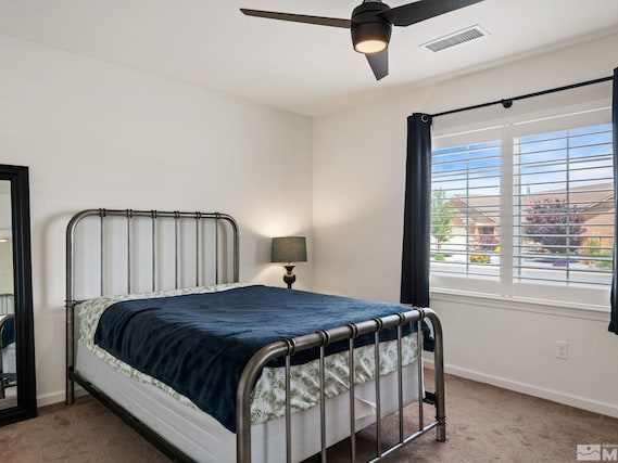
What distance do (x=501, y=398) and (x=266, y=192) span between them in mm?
2723

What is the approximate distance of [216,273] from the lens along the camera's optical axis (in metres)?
3.91

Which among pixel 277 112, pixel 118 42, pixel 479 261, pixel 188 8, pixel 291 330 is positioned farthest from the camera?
pixel 277 112

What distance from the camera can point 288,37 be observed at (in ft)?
9.49

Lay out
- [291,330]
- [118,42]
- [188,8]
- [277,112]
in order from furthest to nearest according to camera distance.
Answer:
1. [277,112]
2. [118,42]
3. [188,8]
4. [291,330]

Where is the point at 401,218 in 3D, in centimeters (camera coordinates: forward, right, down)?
(403, 85, -12)

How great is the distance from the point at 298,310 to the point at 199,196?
174 cm

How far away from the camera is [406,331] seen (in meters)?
2.41

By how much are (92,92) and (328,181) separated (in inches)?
95.5

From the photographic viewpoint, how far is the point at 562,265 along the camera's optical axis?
312 centimetres

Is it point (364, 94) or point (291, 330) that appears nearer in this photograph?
point (291, 330)

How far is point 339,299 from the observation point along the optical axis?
294 centimetres

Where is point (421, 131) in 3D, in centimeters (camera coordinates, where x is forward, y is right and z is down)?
(376, 97, -86)

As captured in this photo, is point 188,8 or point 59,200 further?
point 59,200

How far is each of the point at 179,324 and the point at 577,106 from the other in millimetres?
2963

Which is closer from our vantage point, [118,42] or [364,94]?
[118,42]

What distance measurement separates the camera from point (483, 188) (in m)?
3.52

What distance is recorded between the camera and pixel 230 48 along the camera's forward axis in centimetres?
305

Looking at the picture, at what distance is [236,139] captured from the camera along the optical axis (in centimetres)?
415

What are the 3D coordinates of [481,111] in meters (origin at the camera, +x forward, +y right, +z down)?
(3.54, 1.39, -0.97)

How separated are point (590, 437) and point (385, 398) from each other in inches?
51.6

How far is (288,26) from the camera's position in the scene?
2749mm

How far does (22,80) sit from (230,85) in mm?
1578
